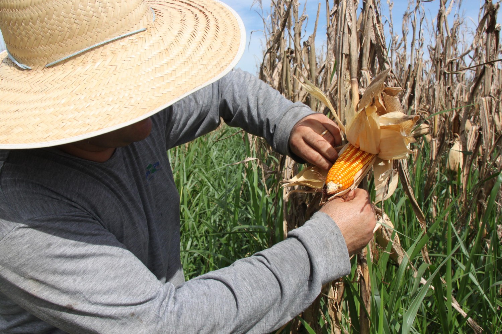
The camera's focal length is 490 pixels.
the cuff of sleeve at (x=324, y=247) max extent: 3.9 inches
